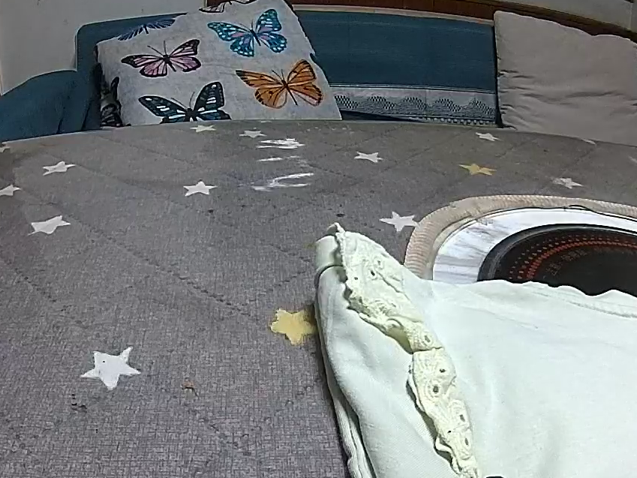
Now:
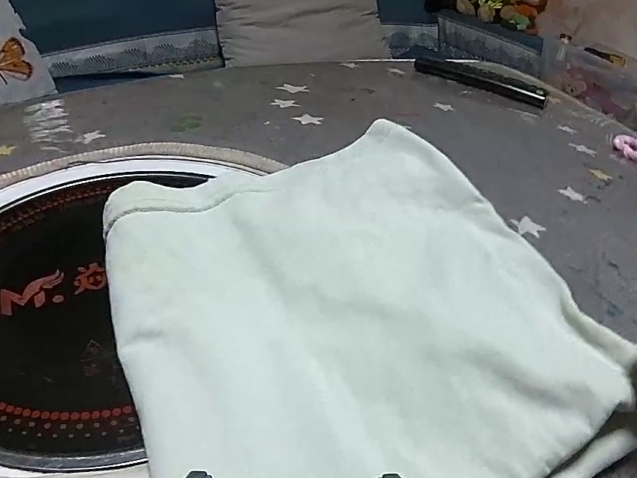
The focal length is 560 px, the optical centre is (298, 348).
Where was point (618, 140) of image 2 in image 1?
out of view
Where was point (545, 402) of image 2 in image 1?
out of view
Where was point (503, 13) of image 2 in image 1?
out of view
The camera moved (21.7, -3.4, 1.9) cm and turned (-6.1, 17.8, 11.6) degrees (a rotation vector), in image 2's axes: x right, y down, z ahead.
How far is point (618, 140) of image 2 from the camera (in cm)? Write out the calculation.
In image 1: out of view, so can't triangulate
Depth by eye ≈ 47.4 cm
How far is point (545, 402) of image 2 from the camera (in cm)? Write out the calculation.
In image 1: out of view, so can't triangulate
Depth by eye ≈ 17.5 cm
